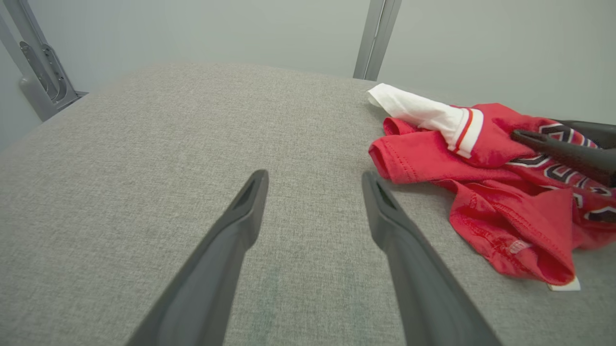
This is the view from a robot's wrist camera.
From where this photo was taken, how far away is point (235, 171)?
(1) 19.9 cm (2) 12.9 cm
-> 1
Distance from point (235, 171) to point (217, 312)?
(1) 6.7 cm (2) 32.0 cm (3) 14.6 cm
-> 3
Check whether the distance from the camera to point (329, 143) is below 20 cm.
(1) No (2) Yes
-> 1
